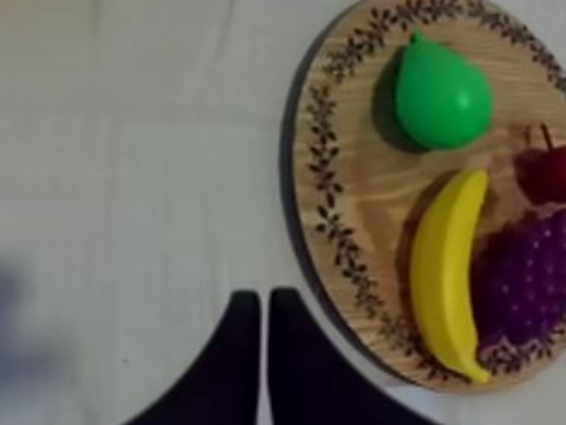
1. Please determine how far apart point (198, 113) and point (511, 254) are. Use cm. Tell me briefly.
approx 24.9 cm
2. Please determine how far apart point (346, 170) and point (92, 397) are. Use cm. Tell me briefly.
approx 22.2 cm
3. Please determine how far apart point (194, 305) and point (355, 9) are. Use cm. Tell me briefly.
approx 24.4 cm
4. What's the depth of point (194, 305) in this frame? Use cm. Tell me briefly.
Depth: 35.0 cm.
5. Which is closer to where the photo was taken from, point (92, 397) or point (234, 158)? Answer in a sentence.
Point (92, 397) is in front.
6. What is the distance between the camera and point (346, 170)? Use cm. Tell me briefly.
39.6 cm.
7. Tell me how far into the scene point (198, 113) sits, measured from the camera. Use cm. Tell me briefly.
37.1 cm, roughly.
